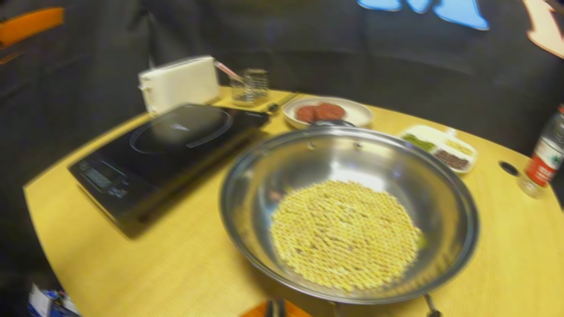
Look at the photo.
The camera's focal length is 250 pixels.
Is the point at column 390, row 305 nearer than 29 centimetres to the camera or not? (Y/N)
Y
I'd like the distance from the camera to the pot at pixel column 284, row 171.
32.3 centimetres
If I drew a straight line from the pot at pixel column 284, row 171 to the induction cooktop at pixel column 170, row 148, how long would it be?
19.1 centimetres
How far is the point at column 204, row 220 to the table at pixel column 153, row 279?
10.7 centimetres
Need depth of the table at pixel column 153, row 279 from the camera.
21.1 centimetres
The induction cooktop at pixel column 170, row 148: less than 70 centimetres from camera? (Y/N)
Y
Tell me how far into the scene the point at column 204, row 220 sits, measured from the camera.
29.2 centimetres
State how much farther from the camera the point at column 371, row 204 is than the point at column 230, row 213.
8.2 centimetres
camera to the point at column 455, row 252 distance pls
17.5 centimetres
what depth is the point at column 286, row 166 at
32.5 centimetres
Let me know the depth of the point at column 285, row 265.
22.5 centimetres
